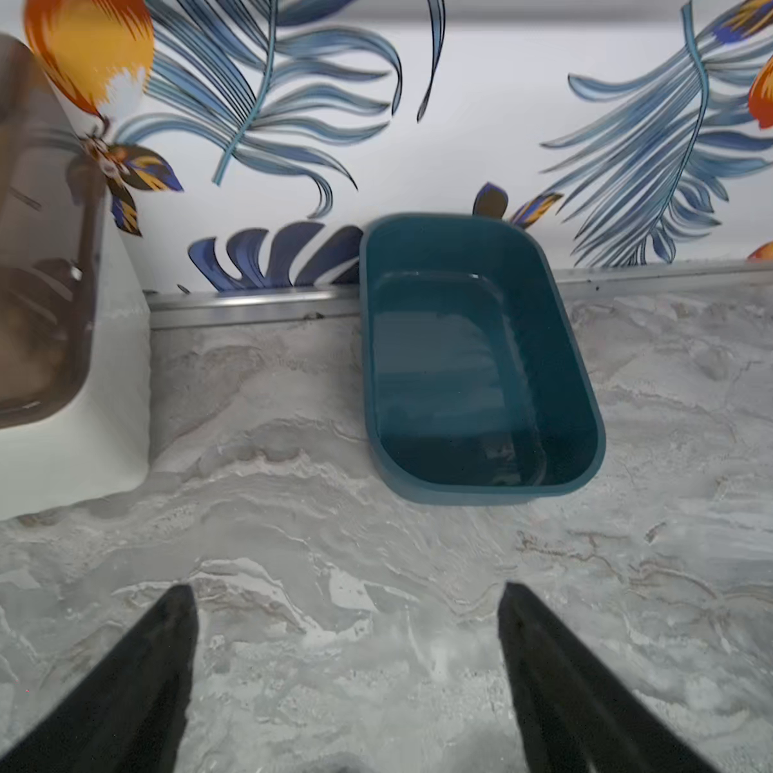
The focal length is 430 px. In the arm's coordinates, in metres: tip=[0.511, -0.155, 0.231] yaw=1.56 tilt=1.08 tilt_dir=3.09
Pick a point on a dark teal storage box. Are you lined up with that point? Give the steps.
Dark teal storage box: at (485, 425)
Where the gripper would land if lowered vertically: (324, 663)
Gap right in the image ≈ 0.129 m
Gap up in the image ≈ 0.157 m
Image right, in the arm's axes = (cos(yaw), sin(yaw)) = (cos(1.56), sin(1.56)) = (0.011, 1.000)
Image up, in the arm's axes = (-sin(yaw), cos(yaw)) = (-1.000, 0.011)
Move = gap right × image right + gap up × image up = 0.129 × (0.011, 1.000) + 0.157 × (-1.000, 0.011) = (-0.156, 0.131) m
New position = tip + move = (0.511, -0.155) + (-0.156, 0.131) = (0.355, -0.024) m
Length of the move = √((-0.156)² + 0.131²) = 0.204 m
Lined up (within 0.02 m)? 0.204 ≥ 0.02, so no
